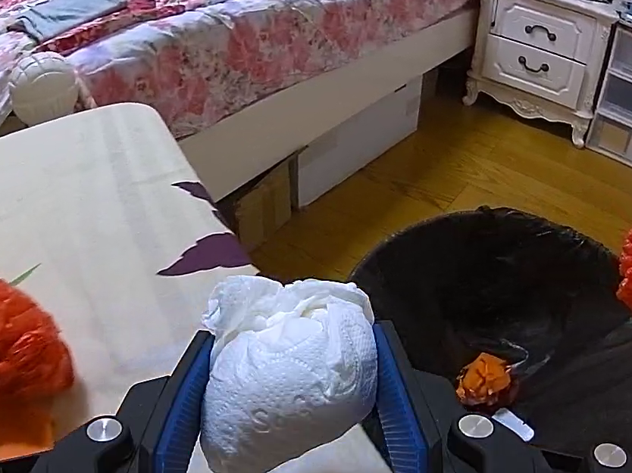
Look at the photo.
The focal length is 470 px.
To end up at the white paper wad at 287,384, should the bin at 545,278 be nudged left or right? Left
Quick one: the white paper wad at 287,384 narrower than 90 millimetres? Yes
If the bin at 545,278 were pushed to the white paper wad at 287,384, would it move closer to the viewer or farther from the viewer? Closer
